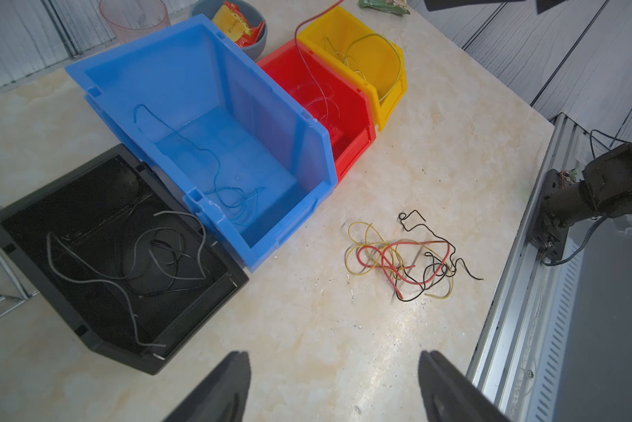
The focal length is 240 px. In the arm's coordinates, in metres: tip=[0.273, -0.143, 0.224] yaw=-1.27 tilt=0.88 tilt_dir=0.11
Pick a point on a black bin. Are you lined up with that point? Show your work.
Black bin: pixel (93, 211)
Spot straight below the gripper: (289, 336)
Offset right in the picture ≈ -0.219 m
Offset up in the picture ≈ 0.119 m
Picture right, in the arm's axes = (cos(yaw), sin(yaw)) = (cos(-1.27), sin(-1.27)) = (0.296, -0.955)
Picture up, in the arm's axes = (-sin(yaw), cos(yaw)) = (0.955, 0.296)
Move = offset right · picture right + offset up · picture up = -0.219 · (0.296, -0.955) + 0.119 · (0.955, 0.296) = (0.049, 0.244) m
New position = tip + move = (0.273, -0.143) + (0.049, 0.244) = (0.322, 0.101) m
Length of the move = √(0.049² + 0.244²) = 0.249 m
Lined up (within 0.02 m)? 0.249 ≥ 0.02, so no
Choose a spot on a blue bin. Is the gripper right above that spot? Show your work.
Blue bin: pixel (187, 101)
Spot straight below the gripper: (289, 336)
Offset right in the picture ≈ -0.155 m
Offset up in the picture ≈ 0.274 m
Picture right, in the arm's axes = (cos(yaw), sin(yaw)) = (cos(-1.27), sin(-1.27)) = (0.296, -0.955)
Picture up, in the arm's axes = (-sin(yaw), cos(yaw)) = (0.955, 0.296)
Move = offset right · picture right + offset up · picture up = -0.155 · (0.296, -0.955) + 0.274 · (0.955, 0.296) = (0.216, 0.229) m
New position = tip + move = (0.273, -0.143) + (0.216, 0.229) = (0.489, 0.086) m
Length of the move = √(0.216² + 0.229²) = 0.315 m
Lined up (within 0.02 m)? 0.315 ≥ 0.02, so no
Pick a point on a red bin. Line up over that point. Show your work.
Red bin: pixel (348, 119)
Spot straight below the gripper: (289, 336)
Offset right in the picture ≈ 0.075 m
Offset up in the picture ≈ 0.296 m
Picture right, in the arm's axes = (cos(yaw), sin(yaw)) = (cos(-1.27), sin(-1.27)) = (0.296, -0.955)
Picture up, in the arm's axes = (-sin(yaw), cos(yaw)) = (0.955, 0.296)
Move = offset right · picture right + offset up · picture up = 0.075 · (0.296, -0.955) + 0.296 · (0.955, 0.296) = (0.305, 0.016) m
New position = tip + move = (0.273, -0.143) + (0.305, 0.016) = (0.578, -0.127) m
Length of the move = √(0.305² + 0.016²) = 0.305 m
Lined up before the move (within 0.02 m)? 0.305 ≥ 0.02, so no
